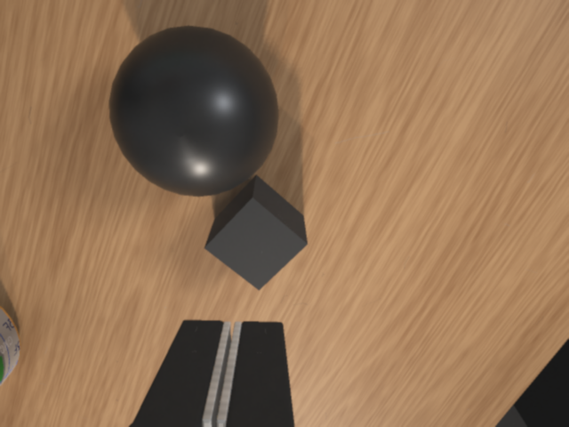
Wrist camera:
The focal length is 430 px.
From where the picture was taken, the ball at x=194, y=110 is about 12.1 centimeters away.
The camera is separated from the cube at x=257, y=233 by 16.6 centimeters.
The camera is separated from the point at x=92, y=108 by 17.6 centimeters.
The camera sees the point at x=446, y=355 at a depth of 22.7 centimeters.
The estimated depth of the point at x=78, y=246 from the camera is 20.0 centimeters.
From the camera's viewpoint, the farther of the point at x=104, y=10 and the point at x=564, y=390 is the point at x=564, y=390.
